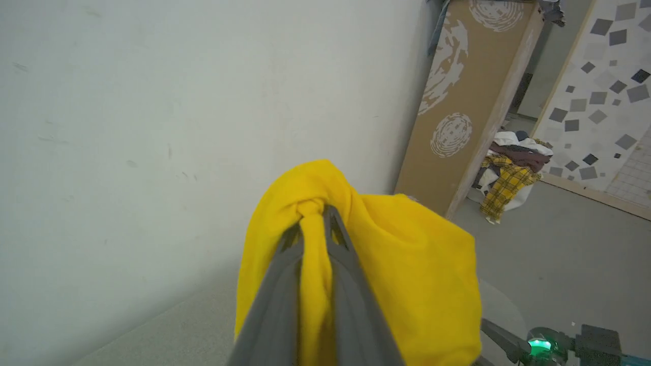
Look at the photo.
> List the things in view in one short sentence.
A gripper holding yellow cloth, a white wall, a brown panel with white circular prints, a pile of clothes, a wall with grey squares, a grey floor and a dark device with a green light are in view.
> Next: depth of the brown board at (468, 102) minus depth of the surface at (86, 239). Use inches.
13.4
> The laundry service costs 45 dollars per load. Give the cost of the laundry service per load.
45 dollars
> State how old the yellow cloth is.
Can't tell from the photo
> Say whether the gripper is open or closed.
Closed, pinching some fabric
> How far is the surface at (54, 180) from me, looking through this camera? Use inches.
13.5
